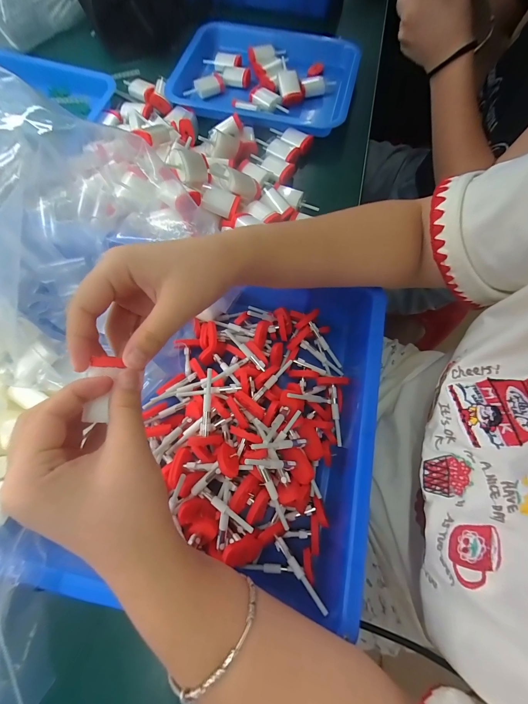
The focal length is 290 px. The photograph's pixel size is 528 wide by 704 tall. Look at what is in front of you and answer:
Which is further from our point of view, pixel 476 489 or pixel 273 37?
pixel 273 37

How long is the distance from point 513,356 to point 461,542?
13.0 centimetres

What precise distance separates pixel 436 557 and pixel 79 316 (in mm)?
281

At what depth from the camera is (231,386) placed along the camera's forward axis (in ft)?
0.926

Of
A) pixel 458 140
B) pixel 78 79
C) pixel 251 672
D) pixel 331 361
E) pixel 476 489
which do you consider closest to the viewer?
pixel 251 672

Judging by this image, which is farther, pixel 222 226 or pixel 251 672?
pixel 222 226

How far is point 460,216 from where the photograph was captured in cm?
22.2

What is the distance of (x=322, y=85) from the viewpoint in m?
0.472

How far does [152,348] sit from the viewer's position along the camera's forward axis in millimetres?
182

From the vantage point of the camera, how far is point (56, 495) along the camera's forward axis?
13.7 centimetres

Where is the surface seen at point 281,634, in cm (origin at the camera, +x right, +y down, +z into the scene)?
(0.9, 15.5, 16.0)

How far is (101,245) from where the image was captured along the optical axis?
0.292 meters

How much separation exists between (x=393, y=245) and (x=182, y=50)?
592mm

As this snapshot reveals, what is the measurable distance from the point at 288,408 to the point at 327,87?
0.536 m

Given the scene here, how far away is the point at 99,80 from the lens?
0.449 meters

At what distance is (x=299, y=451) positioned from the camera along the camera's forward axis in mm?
259

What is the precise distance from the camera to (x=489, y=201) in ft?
0.683

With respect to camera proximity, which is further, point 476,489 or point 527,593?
point 476,489

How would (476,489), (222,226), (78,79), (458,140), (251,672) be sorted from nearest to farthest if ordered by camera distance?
(251,672) → (476,489) → (222,226) → (458,140) → (78,79)

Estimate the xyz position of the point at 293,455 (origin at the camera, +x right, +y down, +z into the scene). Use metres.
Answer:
(0.026, 0.090, 0.256)

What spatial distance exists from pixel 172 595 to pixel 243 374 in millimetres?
167

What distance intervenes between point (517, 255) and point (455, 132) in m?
0.333

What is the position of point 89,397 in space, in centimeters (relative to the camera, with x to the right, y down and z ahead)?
(-10.1, 2.6, 16.8)
